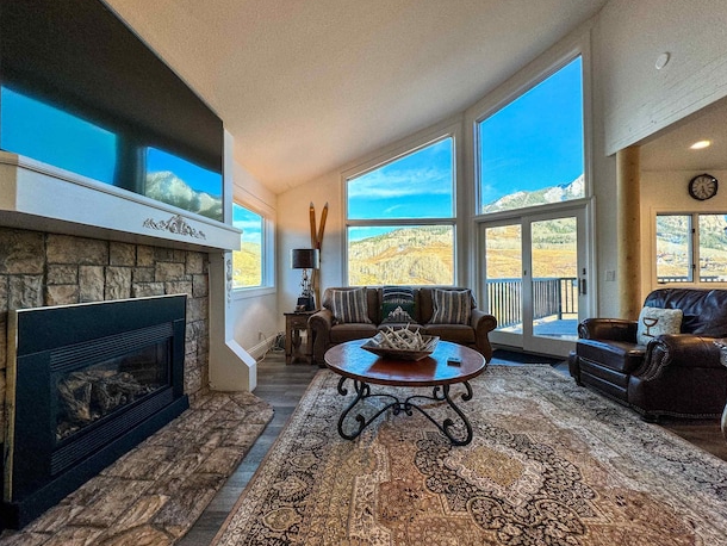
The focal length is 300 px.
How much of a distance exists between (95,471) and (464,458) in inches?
76.9

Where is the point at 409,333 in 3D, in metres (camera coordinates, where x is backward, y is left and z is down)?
(-2.19, -0.33, 0.43)

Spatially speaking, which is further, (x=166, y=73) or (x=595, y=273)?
(x=595, y=273)

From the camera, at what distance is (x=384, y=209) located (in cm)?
483

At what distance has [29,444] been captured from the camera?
50.7 inches

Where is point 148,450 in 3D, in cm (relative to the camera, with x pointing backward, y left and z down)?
(-178, 128, 105)

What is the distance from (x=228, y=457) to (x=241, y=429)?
12.1 inches

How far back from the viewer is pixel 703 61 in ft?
7.52

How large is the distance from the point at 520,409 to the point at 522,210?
8.94ft

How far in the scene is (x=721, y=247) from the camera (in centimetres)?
421

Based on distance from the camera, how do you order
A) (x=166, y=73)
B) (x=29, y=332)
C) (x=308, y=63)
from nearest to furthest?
(x=29, y=332)
(x=166, y=73)
(x=308, y=63)

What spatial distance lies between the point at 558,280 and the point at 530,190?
1.24 m

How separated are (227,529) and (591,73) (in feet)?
16.7

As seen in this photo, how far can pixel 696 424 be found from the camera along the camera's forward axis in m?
2.07

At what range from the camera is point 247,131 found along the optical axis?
2911 millimetres

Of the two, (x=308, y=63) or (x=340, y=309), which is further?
(x=340, y=309)

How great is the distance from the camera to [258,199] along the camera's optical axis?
4.06 meters

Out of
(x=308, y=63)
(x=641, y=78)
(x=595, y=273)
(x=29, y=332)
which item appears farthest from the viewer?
(x=595, y=273)

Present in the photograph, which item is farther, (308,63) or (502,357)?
(502,357)

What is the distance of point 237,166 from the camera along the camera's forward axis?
3.45 m

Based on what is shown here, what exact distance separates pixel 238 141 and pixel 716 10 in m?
4.00

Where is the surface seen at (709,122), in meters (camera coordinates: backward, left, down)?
(-2.95, -3.39, -1.48)

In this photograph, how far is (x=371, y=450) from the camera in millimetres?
1761
